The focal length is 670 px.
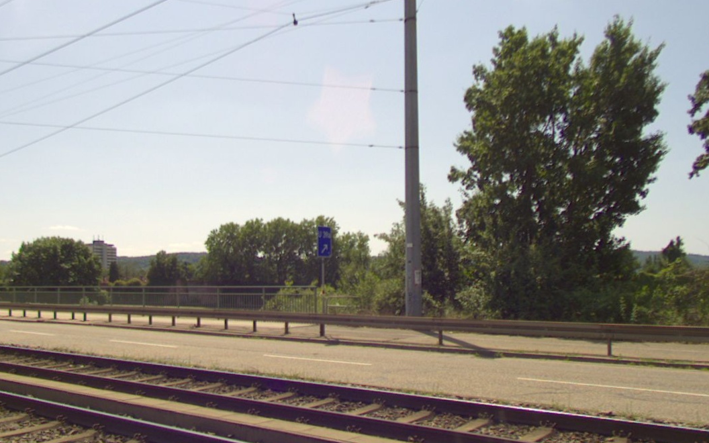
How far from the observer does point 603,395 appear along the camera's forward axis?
402 inches

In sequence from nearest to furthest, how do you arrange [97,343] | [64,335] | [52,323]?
1. [97,343]
2. [64,335]
3. [52,323]

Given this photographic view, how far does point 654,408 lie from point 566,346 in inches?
340

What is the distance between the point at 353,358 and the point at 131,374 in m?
6.19

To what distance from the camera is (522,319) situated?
797 inches

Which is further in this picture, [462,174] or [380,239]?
[462,174]

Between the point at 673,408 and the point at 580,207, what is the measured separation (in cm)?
1611

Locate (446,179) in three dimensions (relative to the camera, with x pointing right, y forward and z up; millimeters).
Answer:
(3733, 28695, 1640)

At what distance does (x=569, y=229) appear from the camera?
79.5 feet

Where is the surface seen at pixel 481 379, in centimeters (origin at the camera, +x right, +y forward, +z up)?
(219, 1196, -270)

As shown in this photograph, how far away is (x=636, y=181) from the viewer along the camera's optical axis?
24128 mm

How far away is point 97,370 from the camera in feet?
36.7

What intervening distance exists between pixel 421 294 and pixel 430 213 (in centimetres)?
514

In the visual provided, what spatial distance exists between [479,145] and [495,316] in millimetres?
10553

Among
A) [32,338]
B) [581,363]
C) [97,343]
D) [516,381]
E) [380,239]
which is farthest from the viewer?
[380,239]

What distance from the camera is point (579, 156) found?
2643 cm

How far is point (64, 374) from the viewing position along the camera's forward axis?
35.5 ft

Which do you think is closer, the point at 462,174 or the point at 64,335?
the point at 64,335

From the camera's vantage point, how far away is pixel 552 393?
1013 centimetres

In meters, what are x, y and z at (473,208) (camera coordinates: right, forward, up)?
(4.49, 26.67, 0.45)

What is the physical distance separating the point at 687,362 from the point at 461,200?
13.4 m

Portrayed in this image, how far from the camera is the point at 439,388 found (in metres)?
10.6
